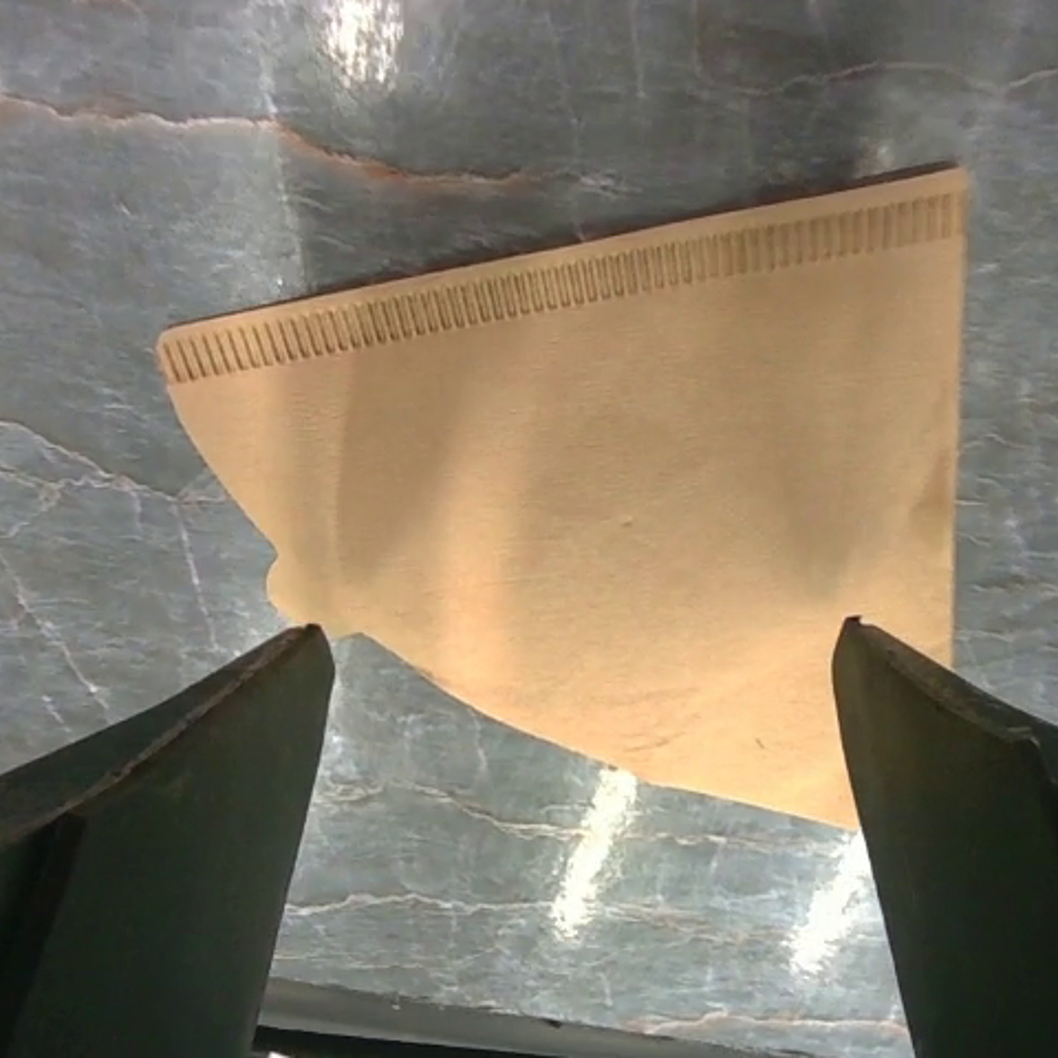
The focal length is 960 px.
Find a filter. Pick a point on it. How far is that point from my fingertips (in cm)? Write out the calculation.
Where the fingertips would meet: pixel (581, 650), depth ≈ 14.9 cm
Filter: pixel (613, 508), depth ≈ 15.1 cm
Ahead = object depth − fingertip depth = 15.1 − 14.9 = 0.2 cm
Right of the fingertips ≈ 0.5 cm
Down from the fingertips ≈ -2.2 cm
Total distance = √(ahead² + right² + down²) = √(0.2² + 0.5² + (-2.2)²) = 2.3 cm
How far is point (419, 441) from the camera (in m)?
0.145
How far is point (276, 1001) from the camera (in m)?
0.222
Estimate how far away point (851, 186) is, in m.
0.126
